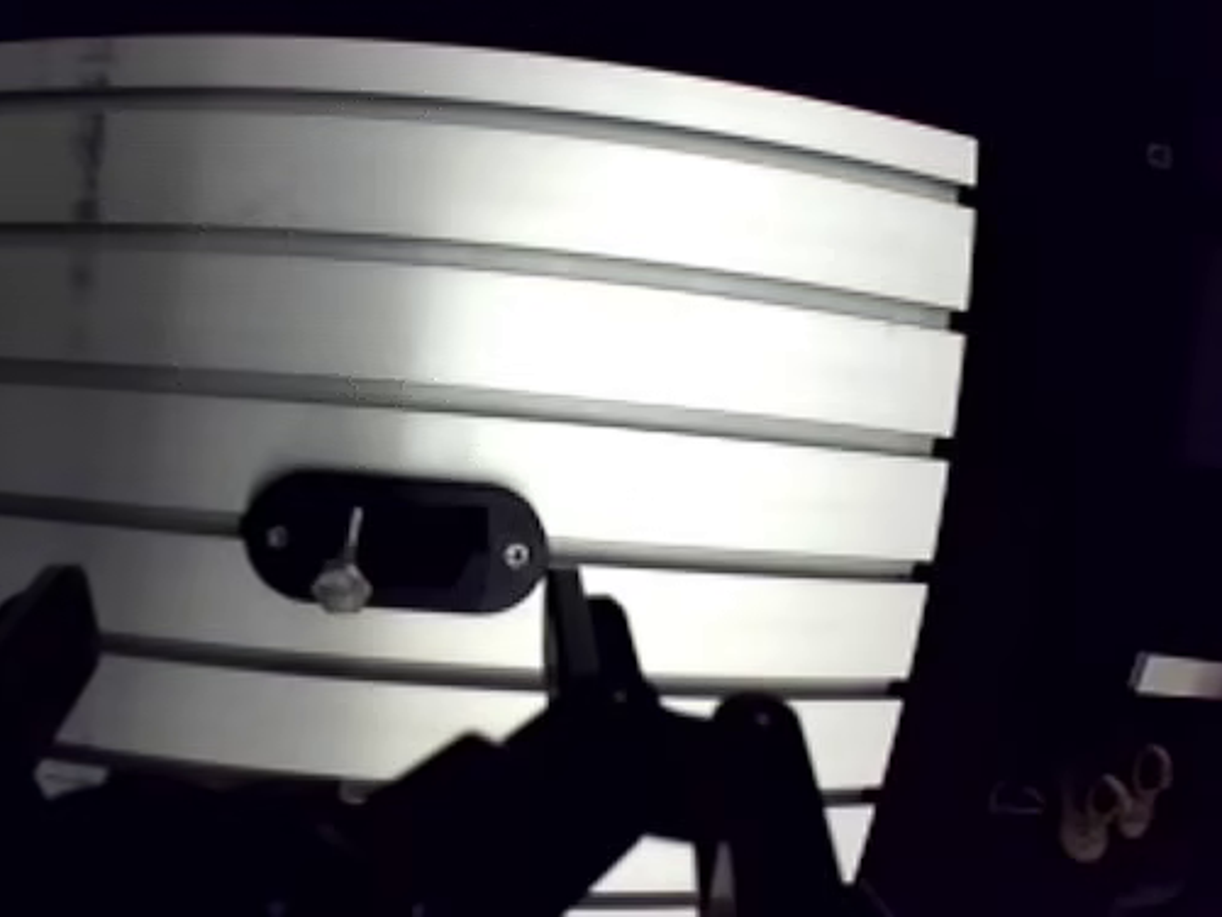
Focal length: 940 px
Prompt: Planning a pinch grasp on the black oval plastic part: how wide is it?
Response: 43mm

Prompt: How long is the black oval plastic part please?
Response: 105mm

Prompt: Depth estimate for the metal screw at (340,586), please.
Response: 274mm

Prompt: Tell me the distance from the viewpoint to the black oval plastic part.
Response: 298mm

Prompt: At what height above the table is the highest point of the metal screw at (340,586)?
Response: 54mm

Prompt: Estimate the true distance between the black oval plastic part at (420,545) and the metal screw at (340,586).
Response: 35mm

